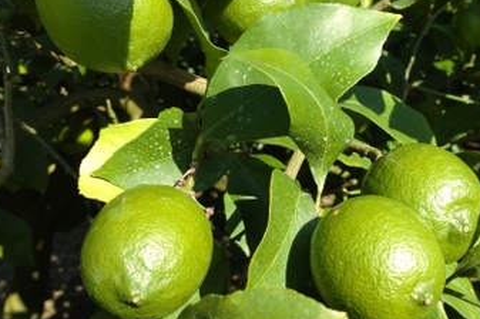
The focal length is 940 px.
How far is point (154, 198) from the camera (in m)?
0.384
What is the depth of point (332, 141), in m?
0.405
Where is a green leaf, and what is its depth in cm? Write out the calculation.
Position in the image: (325, 40)
Edge pixels: (244, 33), (381, 46)
Apparent size = sqrt((381 - 244)^2 + (46 - 33)^2) = 138 px
True size ≈ 6.2 cm
Depth = focal length * true size / apparent size = 940 * 6.2 / 138 = 42.2 cm
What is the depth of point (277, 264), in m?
0.379
